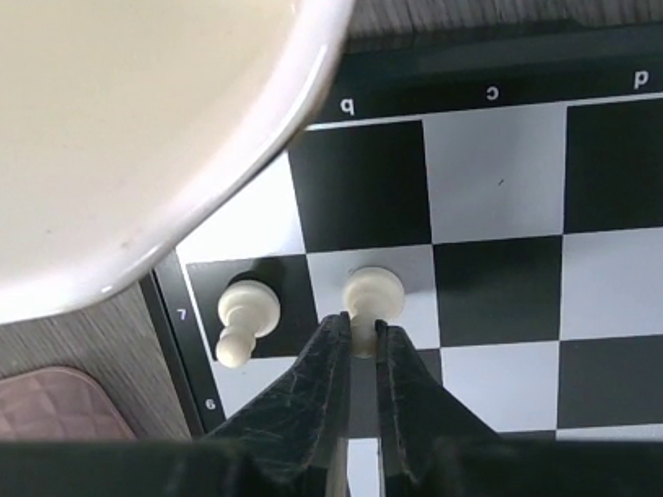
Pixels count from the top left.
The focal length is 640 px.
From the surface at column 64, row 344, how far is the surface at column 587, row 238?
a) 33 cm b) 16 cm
b
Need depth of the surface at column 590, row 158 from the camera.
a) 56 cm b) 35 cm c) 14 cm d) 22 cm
c
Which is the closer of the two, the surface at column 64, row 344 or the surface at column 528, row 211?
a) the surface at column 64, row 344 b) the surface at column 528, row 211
b
